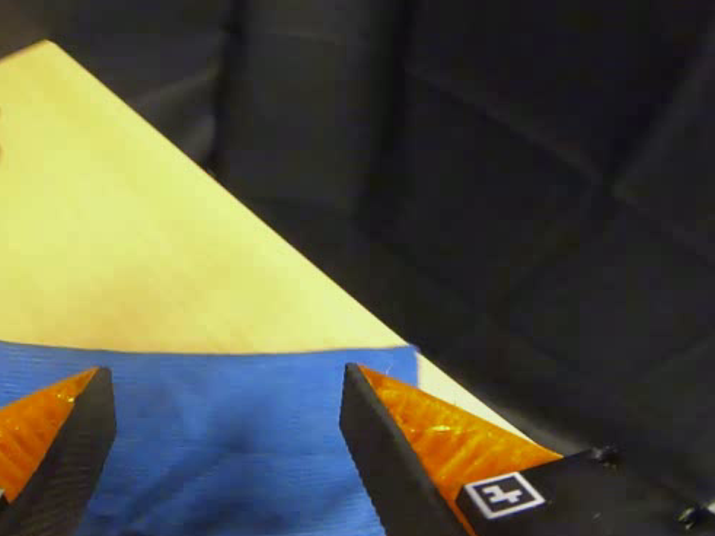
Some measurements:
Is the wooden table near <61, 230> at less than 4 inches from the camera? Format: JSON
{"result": false}
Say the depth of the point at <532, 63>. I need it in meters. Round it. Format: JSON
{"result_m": 0.44}
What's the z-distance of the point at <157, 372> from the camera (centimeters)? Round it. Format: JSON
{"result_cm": 20}
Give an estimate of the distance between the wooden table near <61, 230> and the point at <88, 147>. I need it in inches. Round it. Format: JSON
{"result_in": 3}
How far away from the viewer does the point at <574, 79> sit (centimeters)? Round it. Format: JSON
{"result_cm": 43}
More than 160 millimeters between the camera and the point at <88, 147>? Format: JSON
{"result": true}
